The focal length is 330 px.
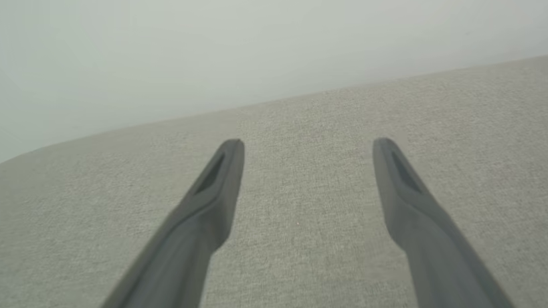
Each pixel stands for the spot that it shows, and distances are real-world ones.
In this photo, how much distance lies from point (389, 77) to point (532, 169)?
0.40m

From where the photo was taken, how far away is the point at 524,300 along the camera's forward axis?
6.06 inches

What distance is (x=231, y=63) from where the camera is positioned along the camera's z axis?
0.58 meters

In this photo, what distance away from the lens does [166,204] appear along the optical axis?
0.28 metres

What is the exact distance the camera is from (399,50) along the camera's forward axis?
0.55 metres

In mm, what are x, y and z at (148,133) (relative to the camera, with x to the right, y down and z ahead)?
(-152, -26, 424)

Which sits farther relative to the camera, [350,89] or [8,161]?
[8,161]

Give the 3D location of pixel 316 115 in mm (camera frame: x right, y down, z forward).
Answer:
(46, -41, 351)

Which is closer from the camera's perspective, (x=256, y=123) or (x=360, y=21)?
(x=256, y=123)

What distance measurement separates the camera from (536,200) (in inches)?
7.58

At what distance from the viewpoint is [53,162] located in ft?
1.37

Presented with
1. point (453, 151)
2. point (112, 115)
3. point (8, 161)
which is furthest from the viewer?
point (112, 115)

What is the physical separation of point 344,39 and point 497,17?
10.98 inches

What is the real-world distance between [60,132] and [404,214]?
2.458 feet

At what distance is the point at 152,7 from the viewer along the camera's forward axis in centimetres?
53.3

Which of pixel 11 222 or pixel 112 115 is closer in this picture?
pixel 11 222

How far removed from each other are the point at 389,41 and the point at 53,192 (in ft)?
1.70

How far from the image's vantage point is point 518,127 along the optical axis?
25.1 centimetres

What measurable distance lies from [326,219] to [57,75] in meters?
0.59

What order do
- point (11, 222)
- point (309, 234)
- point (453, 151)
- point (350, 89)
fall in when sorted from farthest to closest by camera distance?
point (350, 89) > point (11, 222) > point (453, 151) > point (309, 234)

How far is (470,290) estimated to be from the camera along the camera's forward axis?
0.187ft

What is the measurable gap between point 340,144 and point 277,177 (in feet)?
0.21

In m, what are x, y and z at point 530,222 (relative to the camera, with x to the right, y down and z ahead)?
(0.158, 0.044, 0.183)
